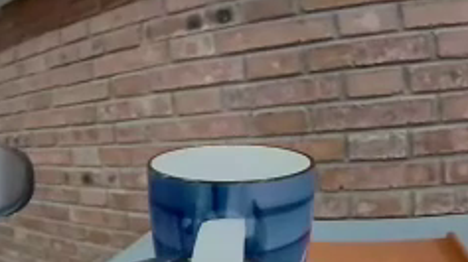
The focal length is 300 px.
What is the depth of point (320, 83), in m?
0.54
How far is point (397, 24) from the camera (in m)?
0.48
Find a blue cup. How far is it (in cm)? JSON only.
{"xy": [257, 184], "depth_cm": 11.6}
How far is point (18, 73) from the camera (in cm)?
88.4
